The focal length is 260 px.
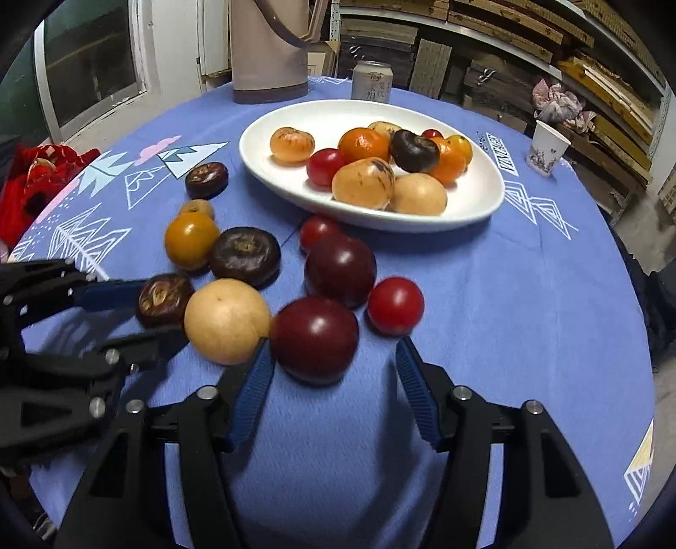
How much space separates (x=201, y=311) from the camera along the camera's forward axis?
0.350 ft

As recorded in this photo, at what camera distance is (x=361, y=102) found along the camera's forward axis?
0.292 meters

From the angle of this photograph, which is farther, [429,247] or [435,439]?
[429,247]

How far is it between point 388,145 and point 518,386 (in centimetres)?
20.4

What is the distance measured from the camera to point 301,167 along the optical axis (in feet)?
0.723

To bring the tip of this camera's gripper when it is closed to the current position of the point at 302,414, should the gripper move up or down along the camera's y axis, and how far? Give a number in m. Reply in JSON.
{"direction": "down", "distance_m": 0.029}

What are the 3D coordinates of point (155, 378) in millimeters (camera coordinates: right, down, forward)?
(-100, 57, 113)

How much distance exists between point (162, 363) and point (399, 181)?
0.193 metres

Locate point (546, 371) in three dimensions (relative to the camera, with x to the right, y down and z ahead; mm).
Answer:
(144, 64, 123)

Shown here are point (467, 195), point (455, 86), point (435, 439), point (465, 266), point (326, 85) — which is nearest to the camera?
point (435, 439)

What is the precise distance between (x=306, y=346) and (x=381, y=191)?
10.7 centimetres

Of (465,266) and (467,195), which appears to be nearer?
(465,266)

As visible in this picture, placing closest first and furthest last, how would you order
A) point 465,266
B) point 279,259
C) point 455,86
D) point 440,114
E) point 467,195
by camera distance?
point 279,259 → point 465,266 → point 467,195 → point 440,114 → point 455,86

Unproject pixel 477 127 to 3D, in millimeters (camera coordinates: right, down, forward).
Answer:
(284, -299, 394)

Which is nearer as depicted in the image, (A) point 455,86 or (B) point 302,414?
(B) point 302,414

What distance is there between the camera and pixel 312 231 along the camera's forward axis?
156 mm

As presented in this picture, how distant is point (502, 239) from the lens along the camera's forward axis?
0.643ft

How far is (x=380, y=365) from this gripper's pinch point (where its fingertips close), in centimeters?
2.5

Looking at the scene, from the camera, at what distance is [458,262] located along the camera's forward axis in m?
0.175

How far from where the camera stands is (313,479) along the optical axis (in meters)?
0.092

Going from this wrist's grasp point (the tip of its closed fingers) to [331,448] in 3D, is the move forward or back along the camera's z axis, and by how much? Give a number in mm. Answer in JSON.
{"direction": "back", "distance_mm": 27}

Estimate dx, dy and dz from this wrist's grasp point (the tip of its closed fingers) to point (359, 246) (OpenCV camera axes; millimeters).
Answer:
(12, -53, 6)

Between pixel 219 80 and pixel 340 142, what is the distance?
159.2 centimetres

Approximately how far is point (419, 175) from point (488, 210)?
57 mm

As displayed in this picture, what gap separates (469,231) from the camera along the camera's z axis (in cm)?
19.8

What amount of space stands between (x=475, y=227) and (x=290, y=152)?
17.5 cm

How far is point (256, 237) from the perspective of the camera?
150 millimetres
